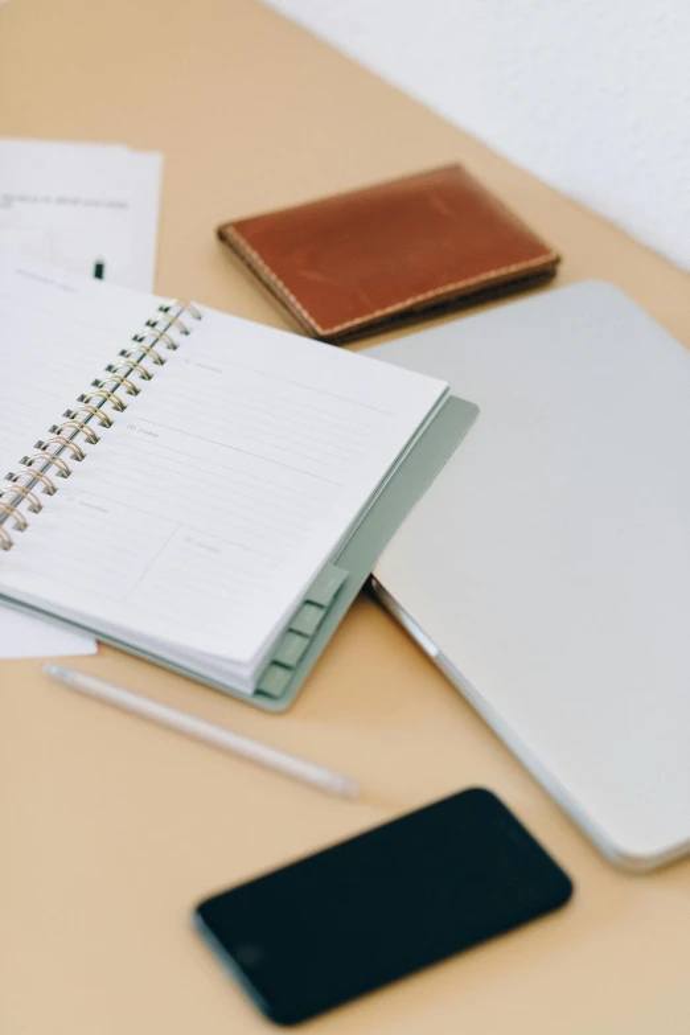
(1) What's the biggest dimension of the black smartphone? Roughly is fine.
Solution: Roughly 13 centimeters.
(2) Give me the longest visible dimension of the brown leather cardholder. Roughly is fine.
Solution: Roughly 16 centimeters.
(3) I want to know how far the black smartphone is from the camera. Roughly is fine.
Solution: Roughly 67 centimeters from the viewpoint.
